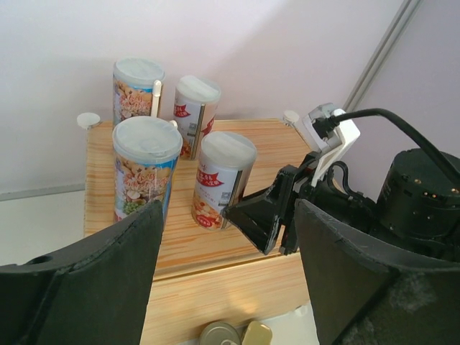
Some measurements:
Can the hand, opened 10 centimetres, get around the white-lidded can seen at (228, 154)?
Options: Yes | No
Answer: Yes
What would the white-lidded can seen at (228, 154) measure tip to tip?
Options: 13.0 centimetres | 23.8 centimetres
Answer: 13.0 centimetres
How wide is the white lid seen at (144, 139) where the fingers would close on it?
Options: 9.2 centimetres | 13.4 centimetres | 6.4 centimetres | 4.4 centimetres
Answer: 6.4 centimetres
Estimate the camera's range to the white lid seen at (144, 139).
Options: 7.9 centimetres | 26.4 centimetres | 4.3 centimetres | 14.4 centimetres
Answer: 26.4 centimetres
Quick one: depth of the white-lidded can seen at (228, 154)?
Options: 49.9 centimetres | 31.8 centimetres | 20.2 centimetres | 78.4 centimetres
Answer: 31.8 centimetres
